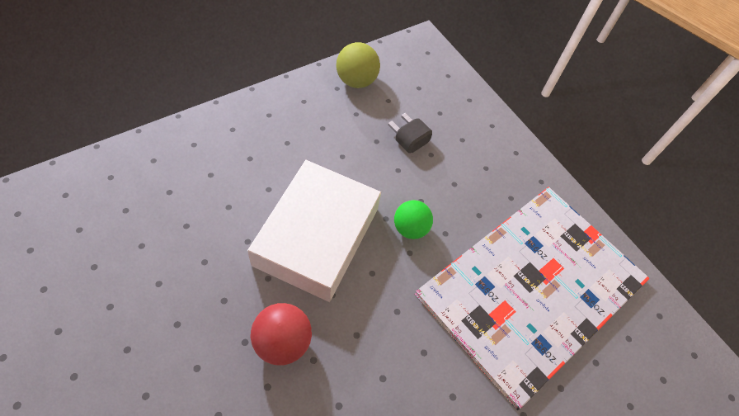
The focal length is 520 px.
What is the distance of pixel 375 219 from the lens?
0.597m

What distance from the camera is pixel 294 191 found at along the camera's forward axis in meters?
0.560

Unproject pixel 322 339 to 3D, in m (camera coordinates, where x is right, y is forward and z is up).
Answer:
(-0.047, 0.522, -0.131)

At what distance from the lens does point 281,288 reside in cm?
54.5

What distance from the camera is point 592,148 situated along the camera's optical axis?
1.650m

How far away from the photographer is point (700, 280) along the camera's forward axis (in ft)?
4.743

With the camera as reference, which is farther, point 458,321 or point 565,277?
point 565,277

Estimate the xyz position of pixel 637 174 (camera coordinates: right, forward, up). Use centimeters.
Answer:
(82.5, 161.3, 10.3)

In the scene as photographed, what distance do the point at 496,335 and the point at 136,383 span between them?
0.349 metres

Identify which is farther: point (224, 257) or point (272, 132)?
point (272, 132)

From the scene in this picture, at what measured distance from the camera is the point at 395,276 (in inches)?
22.20

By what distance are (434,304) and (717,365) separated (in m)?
0.302

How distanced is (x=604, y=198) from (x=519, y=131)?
3.313ft

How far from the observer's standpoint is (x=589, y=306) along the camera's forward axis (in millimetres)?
556

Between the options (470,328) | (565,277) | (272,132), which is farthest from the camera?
(272,132)

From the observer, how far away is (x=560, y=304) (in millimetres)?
554

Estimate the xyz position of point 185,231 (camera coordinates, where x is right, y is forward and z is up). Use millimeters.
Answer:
(-199, 568, -25)

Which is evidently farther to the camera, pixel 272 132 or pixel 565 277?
pixel 272 132

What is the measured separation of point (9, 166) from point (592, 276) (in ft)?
4.940

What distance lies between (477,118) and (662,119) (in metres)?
1.353

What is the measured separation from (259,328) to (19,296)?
25.0 cm

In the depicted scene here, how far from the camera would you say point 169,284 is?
1.760 feet

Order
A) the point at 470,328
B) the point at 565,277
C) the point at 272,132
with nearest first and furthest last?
the point at 470,328 < the point at 565,277 < the point at 272,132
